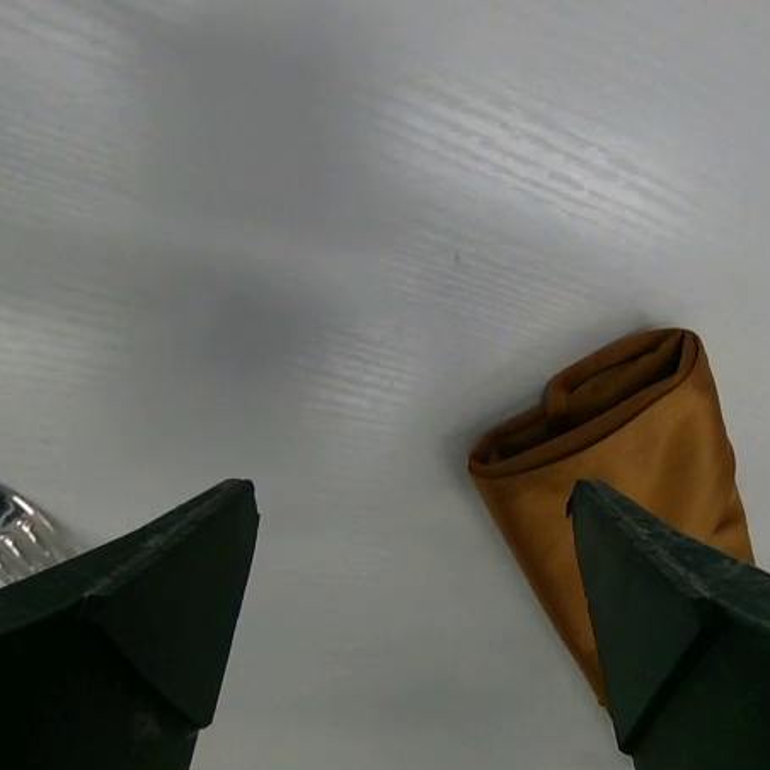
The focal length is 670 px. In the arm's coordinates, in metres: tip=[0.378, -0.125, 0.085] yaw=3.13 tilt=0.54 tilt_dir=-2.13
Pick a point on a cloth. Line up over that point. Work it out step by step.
Cloth: at (629, 418)
Where the gripper would land: (353, 379)
Offset right in the image ≈ 0.084 m
Offset up in the image ≈ -0.015 m
Image right, in the arm's axes = (cos(yaw), sin(yaw)) = (cos(3.13), sin(3.13)) = (-1.000, 0.012)
Image up, in the arm's axes = (-sin(yaw), cos(yaw)) = (-0.012, -1.000)
Move = offset right × image right + offset up × image up = 0.084 × (-1.000, 0.012) + (-0.015) × (-0.012, -1.000) = (-0.084, 0.016) m
Target = tip + move = (0.378, -0.125) + (-0.084, 0.016) = (0.294, -0.109) m
Length of the move = √((-0.084)² + 0.016²) = 0.086 m
Lined up before the move (within 0.02 m)? 0.086 ≥ 0.02, so no
